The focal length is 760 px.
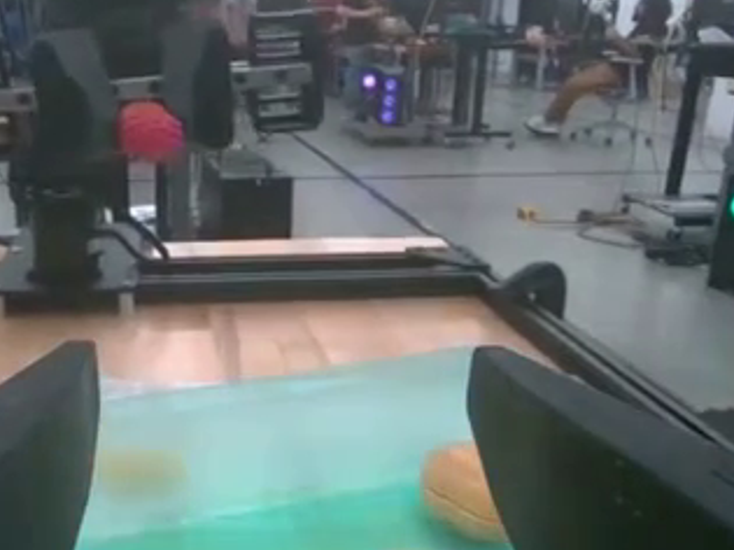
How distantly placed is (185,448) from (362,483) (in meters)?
0.10

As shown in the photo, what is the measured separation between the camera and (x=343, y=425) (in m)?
0.39

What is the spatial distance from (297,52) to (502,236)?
3.50 metres

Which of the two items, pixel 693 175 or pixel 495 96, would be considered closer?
pixel 693 175

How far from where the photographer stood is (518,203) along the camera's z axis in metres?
4.34

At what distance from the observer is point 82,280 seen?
599 millimetres

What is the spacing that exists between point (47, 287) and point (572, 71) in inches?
196.00

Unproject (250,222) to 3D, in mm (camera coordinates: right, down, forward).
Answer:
(-380, -169, 2400)

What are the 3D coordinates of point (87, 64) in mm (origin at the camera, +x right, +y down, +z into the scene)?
(-123, -93, 314)

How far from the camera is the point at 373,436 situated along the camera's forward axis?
15.59 inches

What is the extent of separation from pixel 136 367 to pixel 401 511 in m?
0.22

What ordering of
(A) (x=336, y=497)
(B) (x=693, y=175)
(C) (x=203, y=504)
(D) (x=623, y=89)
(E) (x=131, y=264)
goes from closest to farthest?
(C) (x=203, y=504), (A) (x=336, y=497), (E) (x=131, y=264), (B) (x=693, y=175), (D) (x=623, y=89)

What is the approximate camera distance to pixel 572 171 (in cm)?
469.6

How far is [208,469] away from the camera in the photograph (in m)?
0.36

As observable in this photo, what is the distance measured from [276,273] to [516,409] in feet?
1.91

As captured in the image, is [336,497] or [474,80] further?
[474,80]

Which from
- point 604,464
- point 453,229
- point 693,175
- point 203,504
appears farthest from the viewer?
point 693,175

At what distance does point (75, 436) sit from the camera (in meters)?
0.09

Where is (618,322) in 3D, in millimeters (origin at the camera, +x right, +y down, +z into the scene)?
(856, 166, 2864)

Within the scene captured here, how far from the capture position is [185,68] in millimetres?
329

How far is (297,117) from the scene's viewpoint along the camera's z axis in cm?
38.2

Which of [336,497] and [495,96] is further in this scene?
[495,96]
